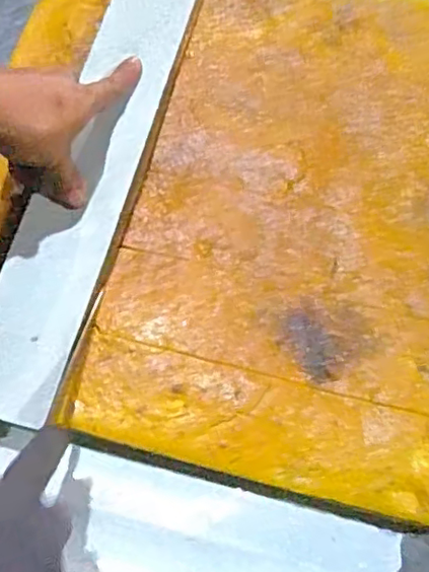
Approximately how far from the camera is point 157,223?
0.50m

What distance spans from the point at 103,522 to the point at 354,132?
1.202 ft

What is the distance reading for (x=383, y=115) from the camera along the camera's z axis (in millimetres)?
528

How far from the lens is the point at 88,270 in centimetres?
46.0

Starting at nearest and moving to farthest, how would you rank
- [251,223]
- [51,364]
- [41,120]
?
[41,120], [51,364], [251,223]

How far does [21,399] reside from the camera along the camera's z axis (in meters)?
0.43

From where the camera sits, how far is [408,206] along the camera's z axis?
1.655ft

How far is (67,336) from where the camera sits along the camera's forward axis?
0.45 meters

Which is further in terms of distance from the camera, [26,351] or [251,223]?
[251,223]

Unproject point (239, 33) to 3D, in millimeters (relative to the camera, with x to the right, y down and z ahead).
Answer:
(22, -220, 550)

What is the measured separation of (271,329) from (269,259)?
0.06 m

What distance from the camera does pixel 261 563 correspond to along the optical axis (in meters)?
0.44

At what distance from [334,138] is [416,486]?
280mm

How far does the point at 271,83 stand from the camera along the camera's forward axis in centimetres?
53.7

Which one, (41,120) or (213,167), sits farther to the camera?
(213,167)

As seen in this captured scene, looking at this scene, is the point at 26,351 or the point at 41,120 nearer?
the point at 41,120

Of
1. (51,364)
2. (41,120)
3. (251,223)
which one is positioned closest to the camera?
(41,120)

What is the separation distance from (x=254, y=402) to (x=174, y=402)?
57 mm

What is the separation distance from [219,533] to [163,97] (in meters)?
0.34

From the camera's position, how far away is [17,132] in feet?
1.28

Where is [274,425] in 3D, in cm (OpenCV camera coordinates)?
(4.2, 9.9, 44.4)

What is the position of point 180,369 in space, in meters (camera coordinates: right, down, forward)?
(-0.025, 0.061, 0.454)

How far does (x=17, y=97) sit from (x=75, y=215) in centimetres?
10.8
